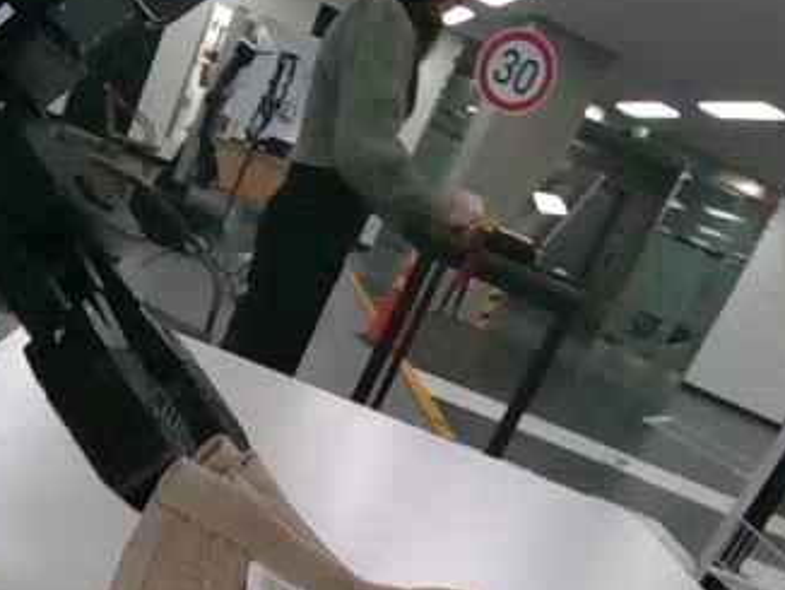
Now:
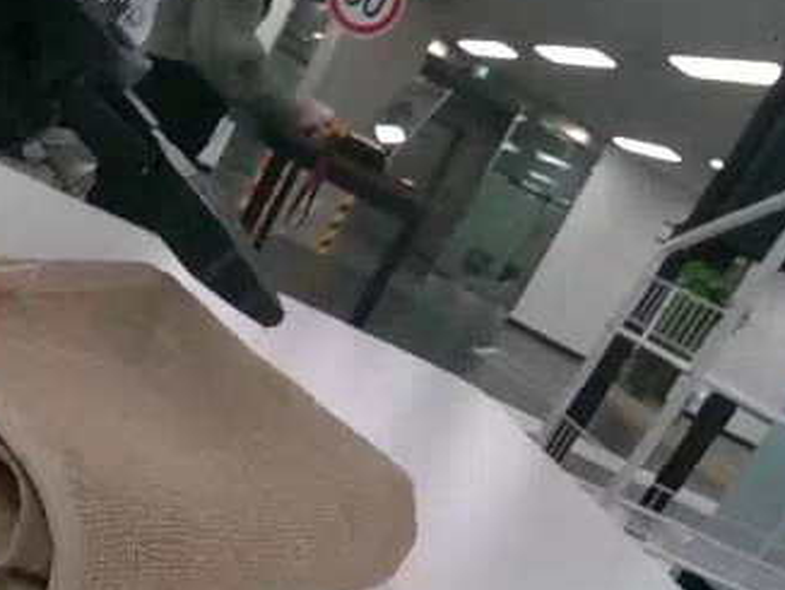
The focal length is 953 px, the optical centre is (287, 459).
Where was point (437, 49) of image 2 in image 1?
[593, 113]
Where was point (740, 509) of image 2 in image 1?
out of view
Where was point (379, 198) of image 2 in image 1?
[529, 292]
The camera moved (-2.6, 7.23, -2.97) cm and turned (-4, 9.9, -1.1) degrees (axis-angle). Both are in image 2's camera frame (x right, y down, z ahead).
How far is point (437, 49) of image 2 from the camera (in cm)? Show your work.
Match in image 1: (593, 113)
Lens distortion: small
With the camera's turn undone = (593, 113) rotated by (4, -9.9, 1.1) degrees = (432, 56)
Shift in y = 56 - 49 = 7 px, too small to triangulate
Estimated depth ~ 656.1 cm
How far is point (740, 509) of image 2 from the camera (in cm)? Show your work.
Match in image 1: out of view, so can't triangulate
Estimated depth ~ 255.7 cm
